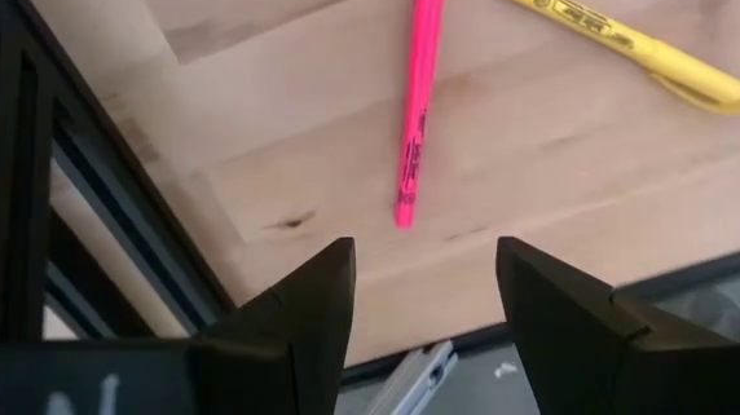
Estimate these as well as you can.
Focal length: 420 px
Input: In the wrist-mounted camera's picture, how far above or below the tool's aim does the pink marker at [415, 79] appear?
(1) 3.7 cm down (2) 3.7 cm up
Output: (2) 3.7 cm up
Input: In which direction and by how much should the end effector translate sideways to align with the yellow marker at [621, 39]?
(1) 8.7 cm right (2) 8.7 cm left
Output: (1) 8.7 cm right
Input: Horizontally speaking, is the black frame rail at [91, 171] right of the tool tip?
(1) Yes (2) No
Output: (2) No
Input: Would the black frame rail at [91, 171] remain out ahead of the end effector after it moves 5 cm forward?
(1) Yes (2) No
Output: (1) Yes
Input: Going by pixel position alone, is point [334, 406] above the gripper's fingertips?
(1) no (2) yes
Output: (1) no
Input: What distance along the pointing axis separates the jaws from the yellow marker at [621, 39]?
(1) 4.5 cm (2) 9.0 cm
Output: (2) 9.0 cm
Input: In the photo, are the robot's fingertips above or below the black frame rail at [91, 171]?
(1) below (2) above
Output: (1) below
